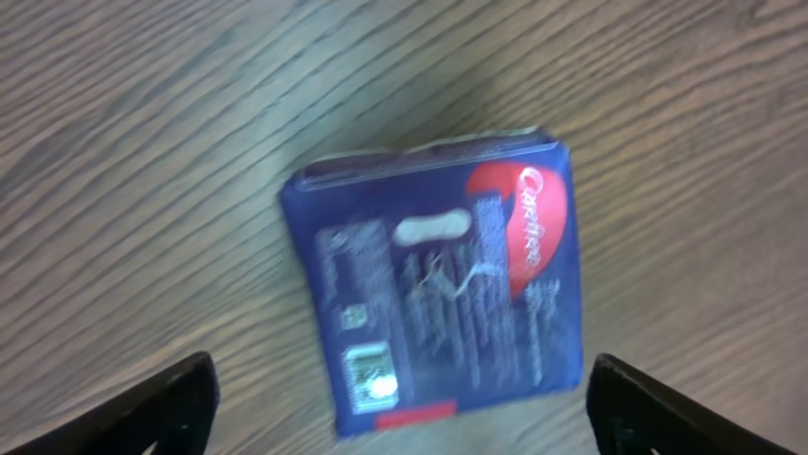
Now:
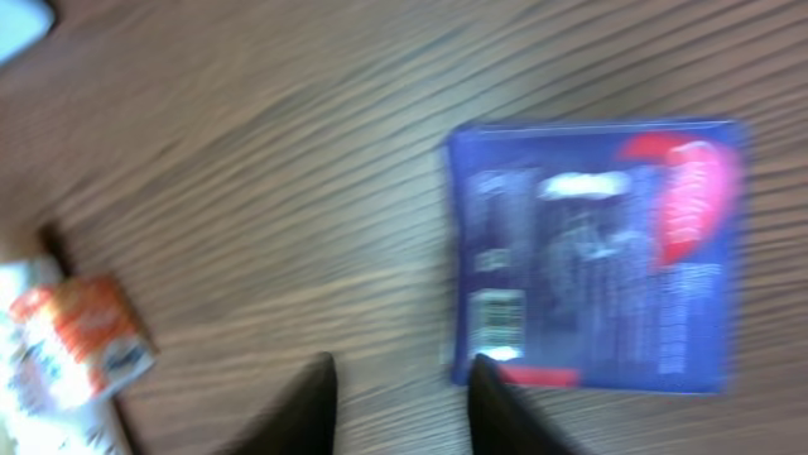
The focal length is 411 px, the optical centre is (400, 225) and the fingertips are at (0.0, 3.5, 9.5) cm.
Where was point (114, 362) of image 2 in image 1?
out of view
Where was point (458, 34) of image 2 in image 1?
[225, 44]
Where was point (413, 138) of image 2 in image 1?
[213, 167]
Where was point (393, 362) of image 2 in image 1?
[263, 402]
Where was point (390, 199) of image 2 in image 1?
[208, 238]
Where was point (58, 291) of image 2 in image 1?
out of view
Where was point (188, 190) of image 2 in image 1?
out of view
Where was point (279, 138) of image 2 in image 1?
[46, 199]
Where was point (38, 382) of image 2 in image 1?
out of view
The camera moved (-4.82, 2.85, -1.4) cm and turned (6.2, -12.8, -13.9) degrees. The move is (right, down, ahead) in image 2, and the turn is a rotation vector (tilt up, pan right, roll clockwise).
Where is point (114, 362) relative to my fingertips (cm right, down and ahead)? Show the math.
Same point in image 1: out of view, so can't triangulate
Estimated depth ~ 25.6 cm
Right of the camera ~ -18.1 cm
Down from the camera ~ 8.6 cm
From the fingertips = (right, down, depth) - fingertips = (-18.1, 8.6, 25.6) - (0.0, 3.5, 9.5) = (-18.1, 5.1, 16.1) cm
Between the fingers? no
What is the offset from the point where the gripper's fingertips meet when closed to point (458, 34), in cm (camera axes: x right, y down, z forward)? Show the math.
Same point in image 1: (225, 44)
Lens distortion: small
With the camera's turn undone = (225, 44) rotated by (-6.2, 12.8, 13.9) degrees = (368, 80)
Parallax in x = 368 - 458 = -90 px
Pixels from centre = 368 - 400 = -32 px
Depth = (focal length * move right - pixels from centre * move ahead) / parallax = (411 * (-4.82) - (-32) * (-1.4)) / (-90) = (-1981.02 - 44.8) / (-90) = -2025.82 / (-90) = 22.5 cm
Right of the camera = (x - centre x) * depth / focal length = (458 - 400) * 22.5 / 411 = 3.2 cm
Down from the camera = (y - centre y) * depth / focal length = (34 - 225) * 22.5 / 411 = -10.5 cm
From the fingertips = (right, down, depth) - fingertips = (3.2, -10.5, 22.5) - (0.0, 3.5, 9.5) = (3.2, -14.0, 13.0) cm
Between the fingers? no
